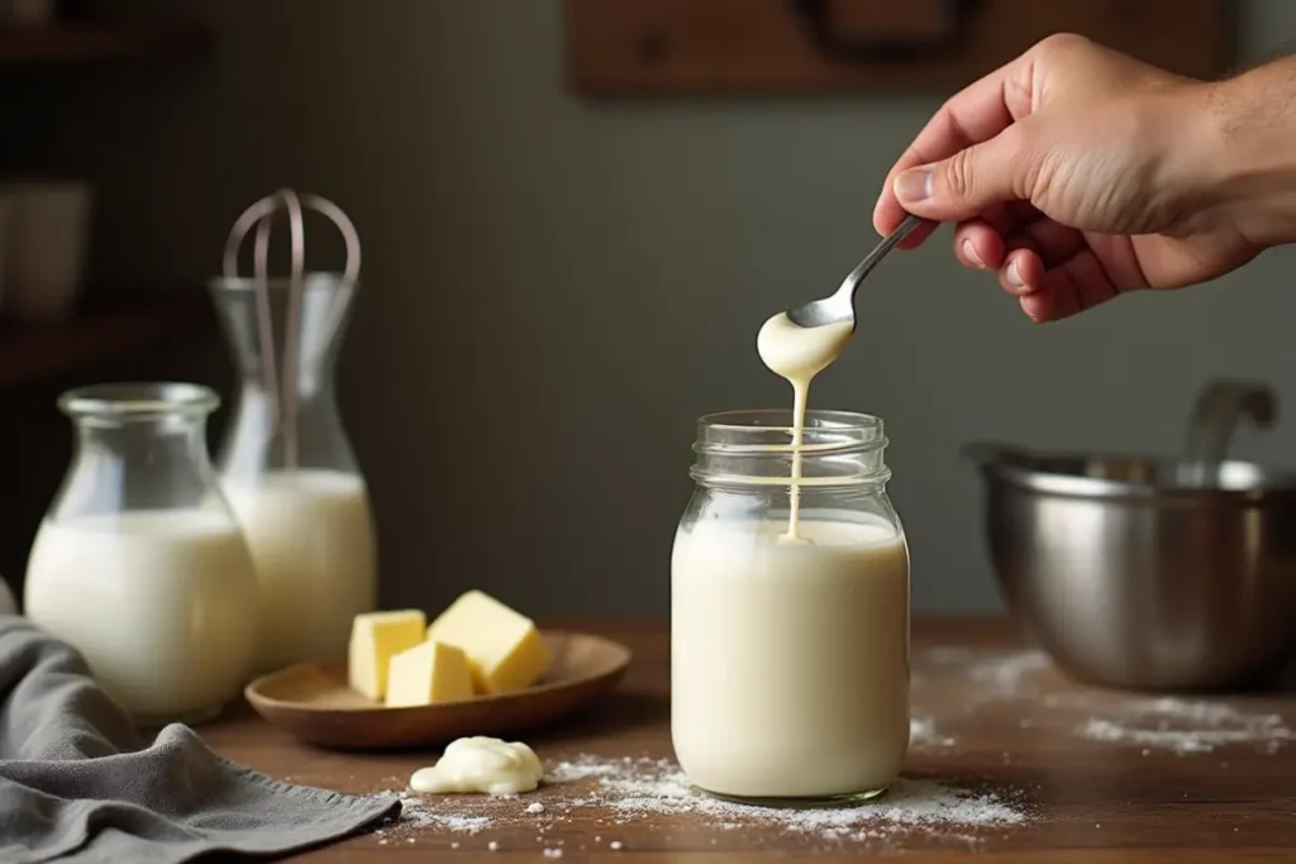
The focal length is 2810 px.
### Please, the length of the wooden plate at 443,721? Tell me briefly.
A ruler laid along the wooden plate at 443,721 would read about 0.145 m.

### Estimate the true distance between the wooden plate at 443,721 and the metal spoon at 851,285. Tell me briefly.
Going straight from the wooden plate at 443,721 to the metal spoon at 851,285 covers 0.236 m.

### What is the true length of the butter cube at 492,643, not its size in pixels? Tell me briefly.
Measured end to end, the butter cube at 492,643 is approximately 0.047 m.

